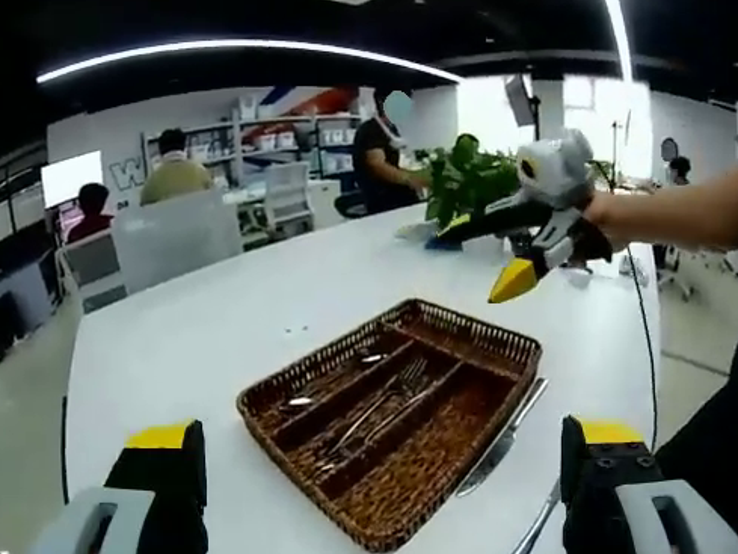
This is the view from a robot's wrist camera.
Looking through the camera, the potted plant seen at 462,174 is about 764 mm away.
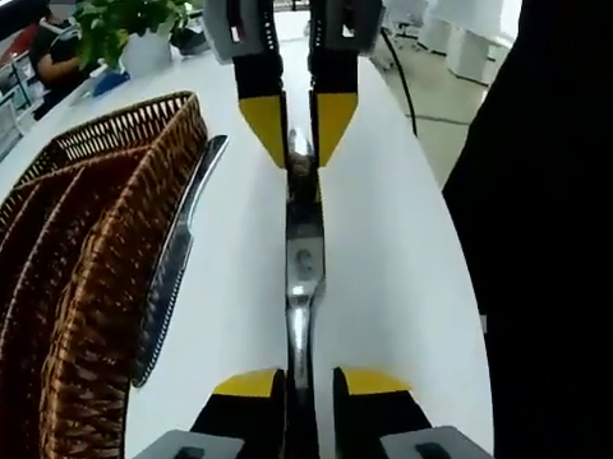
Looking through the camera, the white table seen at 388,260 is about 156 mm away.
